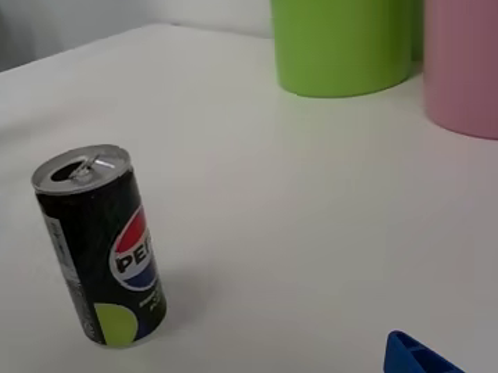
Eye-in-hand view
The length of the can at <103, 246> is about 114mm.
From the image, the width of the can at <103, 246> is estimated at 49mm.
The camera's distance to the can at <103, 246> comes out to 274mm.
